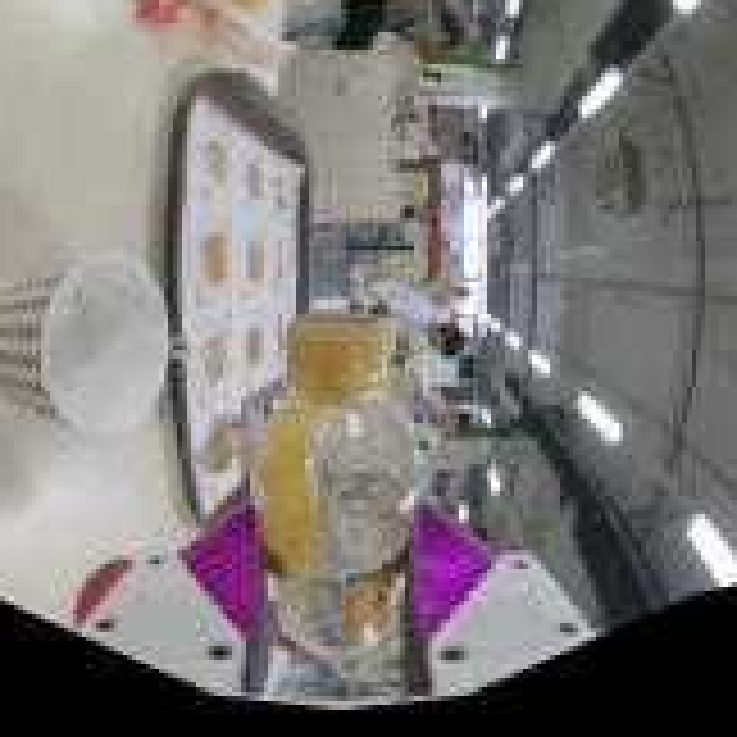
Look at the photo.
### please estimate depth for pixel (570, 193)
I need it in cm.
494.9

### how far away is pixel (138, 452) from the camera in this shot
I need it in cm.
23.3

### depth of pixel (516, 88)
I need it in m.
4.896

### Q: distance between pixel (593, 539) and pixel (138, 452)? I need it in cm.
474.0

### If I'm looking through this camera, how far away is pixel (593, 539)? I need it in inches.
143.0

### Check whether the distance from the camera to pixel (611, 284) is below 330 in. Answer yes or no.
yes

